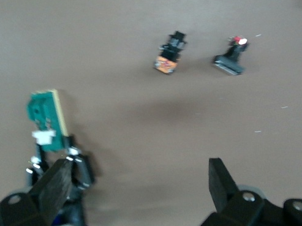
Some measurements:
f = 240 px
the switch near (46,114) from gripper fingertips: 33.7 cm
